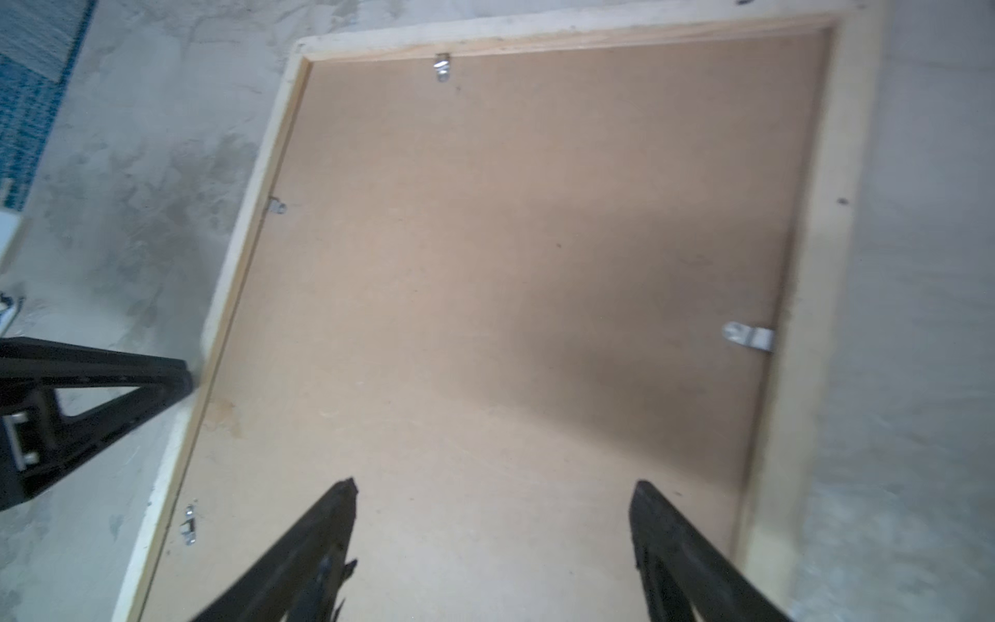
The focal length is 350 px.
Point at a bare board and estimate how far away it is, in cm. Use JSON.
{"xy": [512, 242], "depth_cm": 19.4}
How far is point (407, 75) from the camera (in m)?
0.24
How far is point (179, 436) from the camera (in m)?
0.25
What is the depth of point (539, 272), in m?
0.19
